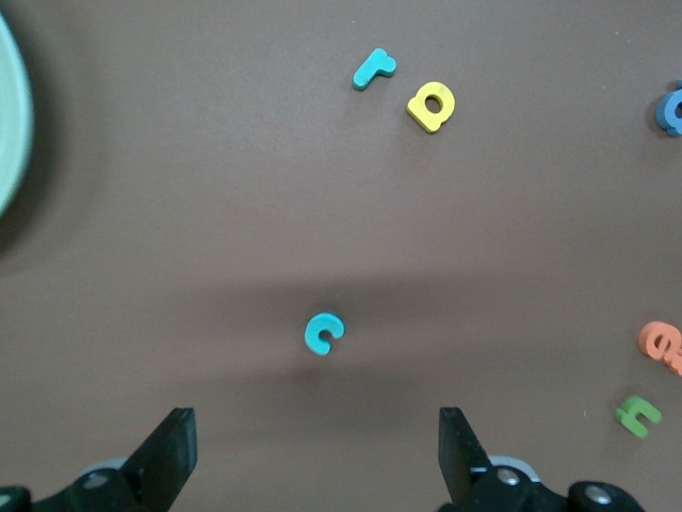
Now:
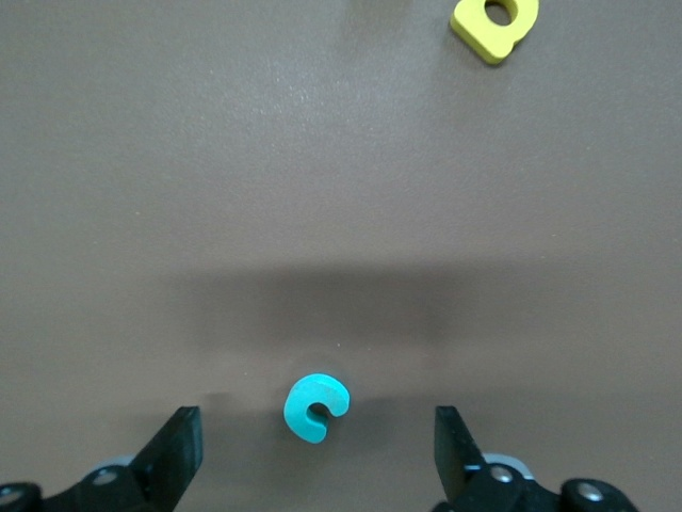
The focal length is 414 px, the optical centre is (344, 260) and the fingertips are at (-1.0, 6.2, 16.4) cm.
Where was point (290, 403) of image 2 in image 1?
[308, 330]
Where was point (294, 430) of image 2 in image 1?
[310, 346]
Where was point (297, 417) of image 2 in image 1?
[312, 338]
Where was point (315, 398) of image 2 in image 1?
[323, 326]
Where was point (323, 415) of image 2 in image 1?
[328, 338]
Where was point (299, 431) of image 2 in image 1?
[314, 347]
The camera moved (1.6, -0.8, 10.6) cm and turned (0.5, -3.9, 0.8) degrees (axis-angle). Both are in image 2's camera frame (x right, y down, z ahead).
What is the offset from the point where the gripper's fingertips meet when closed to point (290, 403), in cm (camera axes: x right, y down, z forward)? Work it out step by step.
Match in image 1: (308, 330)
Lens distortion: small
Corrected for the turn = (308, 330) rotated by (-0.5, 3.9, -0.8) degrees = (337, 334)
Shift in y = 334 - 403 = -69 px
Pixels from centre = 334 - 260 = 74 px
Depth = (focal length * move down - pixels from centre * move ahead) / shift = (414 * (-0.8) - 74 * 10.6) / (-69) = (-331.2 - 784.4) / (-69) = -1115.6 / (-69) = 16.2 cm
Right of the camera = (x - centre x) * depth / focal length = (290 - 344) * 16.2 / 414 = -2.1 cm
Down from the camera = (y - centre y) * depth / focal length = (403 - 260) * 16.2 / 414 = 5.6 cm
Offset = (right, down, depth) - fingertips = (-2.1, 5.6, 16.2) - (-1.0, 6.2, 16.4) = (-1.1, -0.6, -0.2) cm
Between the fingers? yes
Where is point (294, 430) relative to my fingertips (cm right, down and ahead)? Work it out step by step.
Match in image 1: (310, 346)
Lens distortion: small
Corrected for the turn = (310, 346) rotated by (-0.5, 3.9, -0.8) degrees = (339, 350)
Shift in y = 350 - 430 = -80 px
Pixels from centre = 350 - 260 = 90 px
Depth = (focal length * move down - pixels from centre * move ahead) / shift = (414 * (-0.8) - 90 * 10.6) / (-80) = (-331.2 - 954) / (-80) = -1285.2 / (-80) = 16.1 cm
Right of the camera = (x - centre x) * depth / focal length = (294 - 344) * 16.1 / 414 = -1.9 cm
Down from the camera = (y - centre y) * depth / focal length = (430 - 260) * 16.1 / 414 = 6.6 cm
Offset = (right, down, depth) - fingertips = (-1.9, 6.6, 16.1) - (-1.0, 6.2, 16.4) = (-0.9, 0.4, -0.3) cm
Between the fingers? yes
